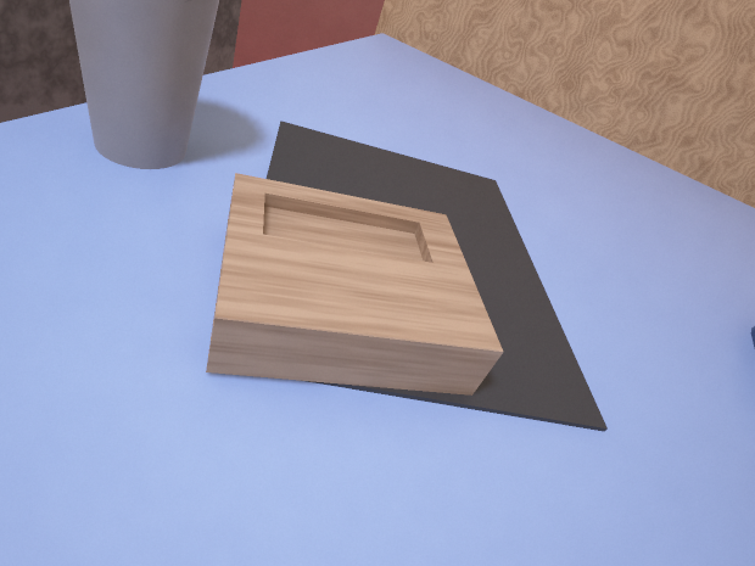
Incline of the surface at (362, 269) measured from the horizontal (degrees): 0 deg
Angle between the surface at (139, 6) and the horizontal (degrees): 84 deg
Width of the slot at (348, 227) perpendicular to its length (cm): 3.7 centimetres
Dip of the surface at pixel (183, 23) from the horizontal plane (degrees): 84 deg
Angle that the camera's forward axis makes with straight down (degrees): 52 deg
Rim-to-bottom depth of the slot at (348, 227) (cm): 0.8 centimetres
